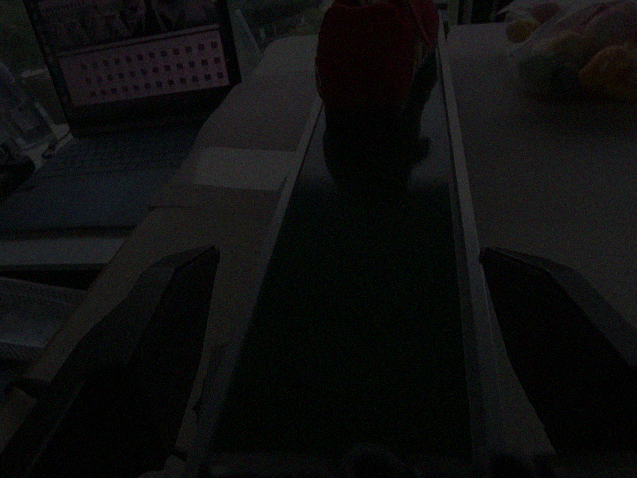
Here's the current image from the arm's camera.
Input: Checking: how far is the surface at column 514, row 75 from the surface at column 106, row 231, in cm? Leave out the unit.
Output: 45.7
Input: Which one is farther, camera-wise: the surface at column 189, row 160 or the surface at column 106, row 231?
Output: surface at column 106, row 231
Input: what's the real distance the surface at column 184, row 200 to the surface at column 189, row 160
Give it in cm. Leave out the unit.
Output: 6.7
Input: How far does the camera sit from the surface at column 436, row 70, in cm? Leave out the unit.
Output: 29.7
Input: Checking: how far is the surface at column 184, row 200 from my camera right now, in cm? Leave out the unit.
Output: 33.2
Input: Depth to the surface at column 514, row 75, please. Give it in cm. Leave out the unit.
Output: 36.0
